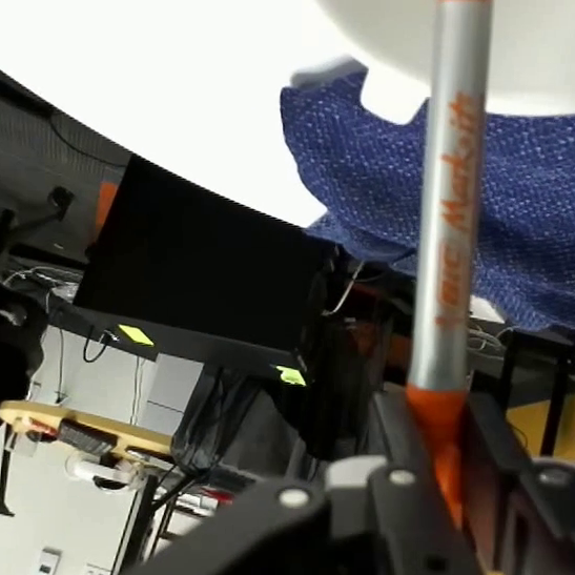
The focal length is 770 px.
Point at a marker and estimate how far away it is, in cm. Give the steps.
Pixel: (455, 129)
Opposite edges: (418, 249), (474, 253)
Size in pixels = sqrt((474 - 418)**2 + (253 - 249)**2) = 56 px
Real size ~ 1.1 cm
Distance from the camera = focal length * real size / size in pixels = 770 * 1.1 / 56 = 15.1 cm
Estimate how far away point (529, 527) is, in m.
0.12
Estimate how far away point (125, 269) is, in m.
1.78
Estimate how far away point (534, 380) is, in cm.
270.3
